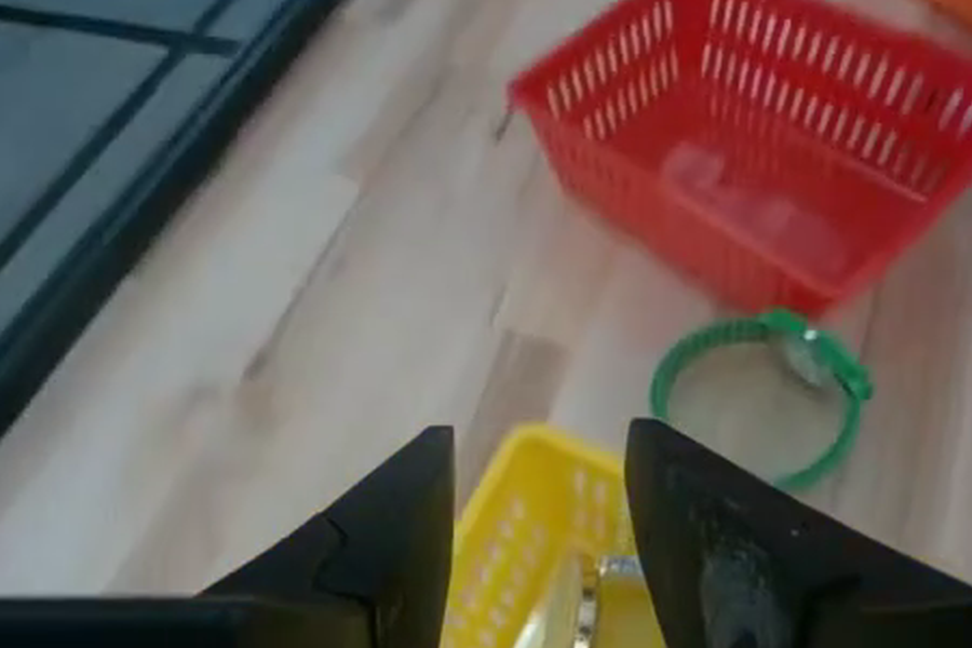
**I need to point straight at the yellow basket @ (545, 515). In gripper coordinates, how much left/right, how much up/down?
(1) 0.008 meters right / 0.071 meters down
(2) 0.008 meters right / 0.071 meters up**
(1) 0.008 meters right / 0.071 meters down

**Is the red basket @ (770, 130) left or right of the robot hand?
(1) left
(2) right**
(2) right

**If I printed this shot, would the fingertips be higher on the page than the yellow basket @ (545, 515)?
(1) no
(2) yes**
(2) yes

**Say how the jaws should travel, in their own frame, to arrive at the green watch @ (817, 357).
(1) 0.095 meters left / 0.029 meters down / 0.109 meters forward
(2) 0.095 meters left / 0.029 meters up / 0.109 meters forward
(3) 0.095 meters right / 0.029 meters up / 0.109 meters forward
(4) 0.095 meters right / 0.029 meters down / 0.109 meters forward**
(4) 0.095 meters right / 0.029 meters down / 0.109 meters forward

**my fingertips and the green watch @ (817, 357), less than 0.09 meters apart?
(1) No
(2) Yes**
(1) No

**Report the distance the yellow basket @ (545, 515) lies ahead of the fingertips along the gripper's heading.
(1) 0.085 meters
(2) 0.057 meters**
(1) 0.085 meters

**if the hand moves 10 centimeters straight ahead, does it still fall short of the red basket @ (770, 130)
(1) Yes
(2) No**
(1) Yes

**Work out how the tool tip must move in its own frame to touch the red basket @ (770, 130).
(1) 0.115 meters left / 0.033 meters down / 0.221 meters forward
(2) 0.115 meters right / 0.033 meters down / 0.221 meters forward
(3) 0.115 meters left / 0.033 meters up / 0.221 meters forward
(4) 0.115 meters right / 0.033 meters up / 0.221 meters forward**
(4) 0.115 meters right / 0.033 meters up / 0.221 meters forward

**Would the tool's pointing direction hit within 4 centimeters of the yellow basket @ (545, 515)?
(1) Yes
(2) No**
(2) No

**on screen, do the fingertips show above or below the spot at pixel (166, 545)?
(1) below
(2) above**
(2) above

